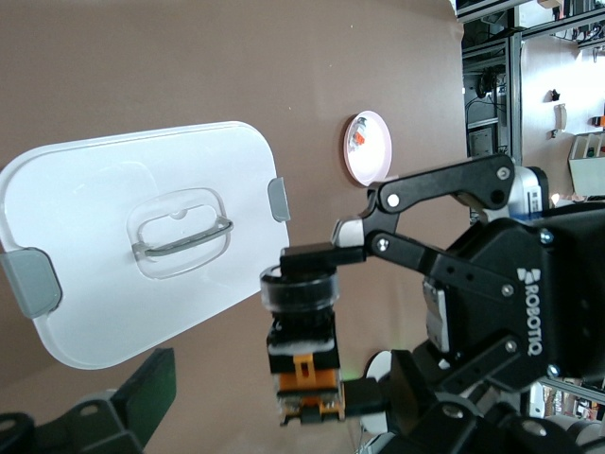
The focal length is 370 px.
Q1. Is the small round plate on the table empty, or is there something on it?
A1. There is something on it

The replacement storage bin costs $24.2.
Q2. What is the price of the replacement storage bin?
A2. $24.2

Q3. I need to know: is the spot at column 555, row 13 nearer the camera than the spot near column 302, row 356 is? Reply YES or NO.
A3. NO

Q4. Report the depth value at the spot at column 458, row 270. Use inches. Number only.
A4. 5.7

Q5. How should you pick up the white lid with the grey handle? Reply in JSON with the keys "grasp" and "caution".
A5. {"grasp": "close your fingers around the grey handle in the middle and lift straight up", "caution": "keep it level and move slowly so it doesn't swing into the other arm"}

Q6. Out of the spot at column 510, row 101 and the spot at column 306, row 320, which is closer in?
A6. spot at column 306, row 320

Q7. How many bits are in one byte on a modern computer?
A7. Eight

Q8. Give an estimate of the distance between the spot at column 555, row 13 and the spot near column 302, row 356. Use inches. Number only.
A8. 59.1

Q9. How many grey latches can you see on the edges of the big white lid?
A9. Two

